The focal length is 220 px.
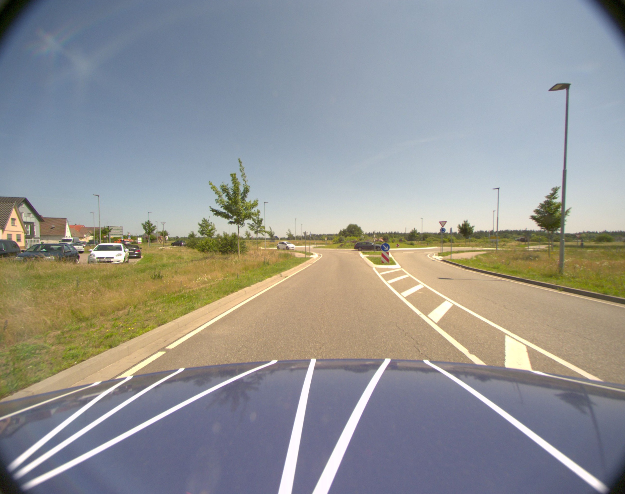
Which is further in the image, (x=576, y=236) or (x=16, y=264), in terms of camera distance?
(x=576, y=236)

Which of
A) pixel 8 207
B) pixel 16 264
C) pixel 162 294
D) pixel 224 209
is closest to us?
pixel 162 294

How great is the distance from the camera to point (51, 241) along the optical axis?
56315 millimetres

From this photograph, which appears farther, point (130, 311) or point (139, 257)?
point (139, 257)

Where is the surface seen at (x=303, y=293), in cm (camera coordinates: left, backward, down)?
(36, -765, 154)

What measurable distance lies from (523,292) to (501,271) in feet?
18.9

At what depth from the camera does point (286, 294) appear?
761 centimetres

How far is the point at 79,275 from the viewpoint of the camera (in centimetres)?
963

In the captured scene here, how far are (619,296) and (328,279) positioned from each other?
31.5 feet

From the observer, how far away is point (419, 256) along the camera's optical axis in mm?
24979

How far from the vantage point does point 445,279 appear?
10.6 metres

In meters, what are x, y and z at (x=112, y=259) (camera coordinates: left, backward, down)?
(12.48, -13.60, 0.62)

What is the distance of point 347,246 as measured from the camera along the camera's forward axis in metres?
40.7

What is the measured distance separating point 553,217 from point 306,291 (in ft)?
65.0

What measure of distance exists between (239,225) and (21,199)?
218 ft

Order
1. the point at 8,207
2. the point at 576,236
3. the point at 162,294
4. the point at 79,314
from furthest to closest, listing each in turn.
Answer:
the point at 8,207
the point at 576,236
the point at 162,294
the point at 79,314

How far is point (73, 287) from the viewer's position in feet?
21.8

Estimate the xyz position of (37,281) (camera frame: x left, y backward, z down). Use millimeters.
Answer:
(10473, -8305, 1196)

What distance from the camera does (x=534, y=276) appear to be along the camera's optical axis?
33.9 ft

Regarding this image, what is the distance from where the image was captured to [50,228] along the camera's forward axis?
56.9m

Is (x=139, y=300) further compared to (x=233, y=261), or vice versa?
(x=233, y=261)

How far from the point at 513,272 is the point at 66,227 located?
89711 millimetres

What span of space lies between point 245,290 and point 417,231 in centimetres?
6991
